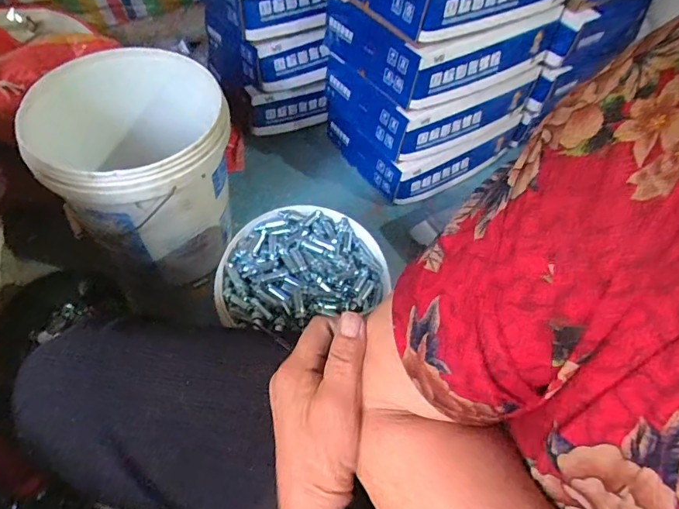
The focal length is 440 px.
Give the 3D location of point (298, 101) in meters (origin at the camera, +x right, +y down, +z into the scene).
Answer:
(-0.107, -0.390, 1.083)

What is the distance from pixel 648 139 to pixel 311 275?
0.53 meters

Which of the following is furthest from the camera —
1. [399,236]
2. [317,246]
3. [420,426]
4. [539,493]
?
[399,236]

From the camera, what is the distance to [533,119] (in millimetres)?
1054

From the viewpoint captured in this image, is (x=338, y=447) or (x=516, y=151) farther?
(x=516, y=151)

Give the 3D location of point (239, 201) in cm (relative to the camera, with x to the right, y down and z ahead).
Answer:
(-24.5, -13.2, 104.9)

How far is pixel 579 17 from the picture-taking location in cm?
81.7

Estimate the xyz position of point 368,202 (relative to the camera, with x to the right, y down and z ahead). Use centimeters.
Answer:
(6.9, -12.9, 106.9)

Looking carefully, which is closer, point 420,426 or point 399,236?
point 420,426

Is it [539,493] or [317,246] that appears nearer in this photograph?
[539,493]

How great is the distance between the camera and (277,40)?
0.94 m

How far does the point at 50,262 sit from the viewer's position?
899mm

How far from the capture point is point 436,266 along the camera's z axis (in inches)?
9.20

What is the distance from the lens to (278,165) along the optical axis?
1.10 meters

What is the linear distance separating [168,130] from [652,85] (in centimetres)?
82.8

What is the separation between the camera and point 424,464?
0.741 feet

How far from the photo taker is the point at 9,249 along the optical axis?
2.803ft

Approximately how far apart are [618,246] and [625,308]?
0.02m

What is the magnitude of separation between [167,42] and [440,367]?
4.160 ft

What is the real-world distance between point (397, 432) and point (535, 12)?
2.641 feet

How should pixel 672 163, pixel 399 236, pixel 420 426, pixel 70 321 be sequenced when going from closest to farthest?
1. pixel 672 163
2. pixel 420 426
3. pixel 70 321
4. pixel 399 236

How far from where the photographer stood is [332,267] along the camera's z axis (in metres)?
0.67

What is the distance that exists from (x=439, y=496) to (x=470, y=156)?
91.4 centimetres
